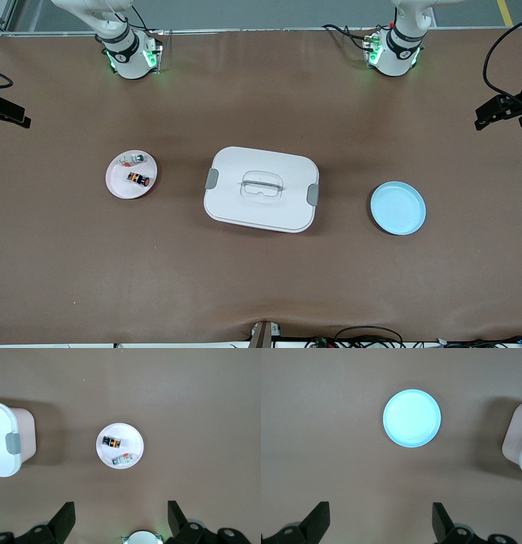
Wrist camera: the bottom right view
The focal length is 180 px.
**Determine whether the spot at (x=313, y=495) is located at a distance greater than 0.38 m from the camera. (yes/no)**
Yes

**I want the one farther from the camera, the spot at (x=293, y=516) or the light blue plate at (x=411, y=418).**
The spot at (x=293, y=516)

